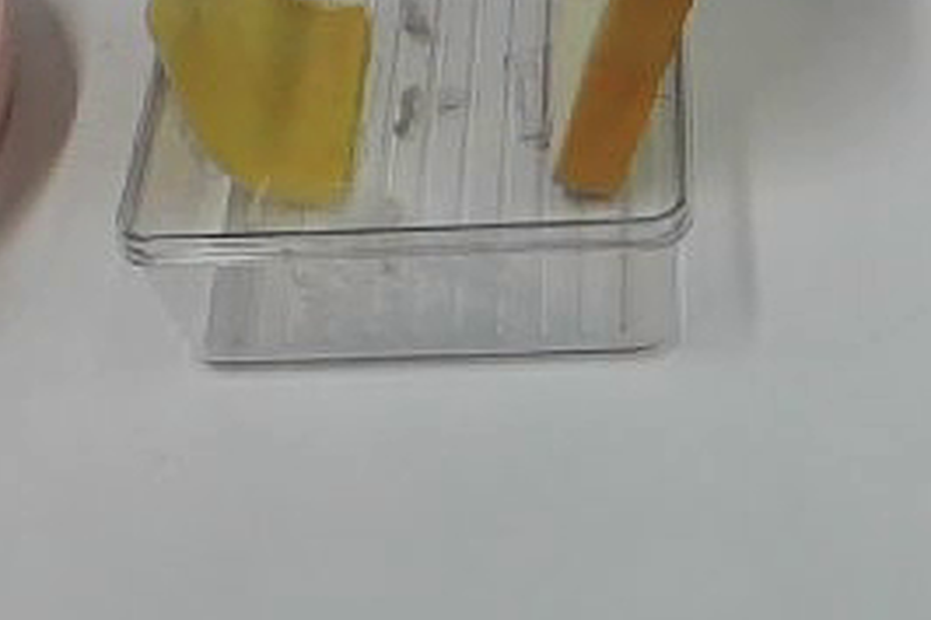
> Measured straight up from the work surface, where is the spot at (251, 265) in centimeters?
3.8
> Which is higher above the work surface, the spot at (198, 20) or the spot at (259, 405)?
spot at (198, 20)
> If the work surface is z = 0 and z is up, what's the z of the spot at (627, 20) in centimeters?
6.2
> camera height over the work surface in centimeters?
33.7
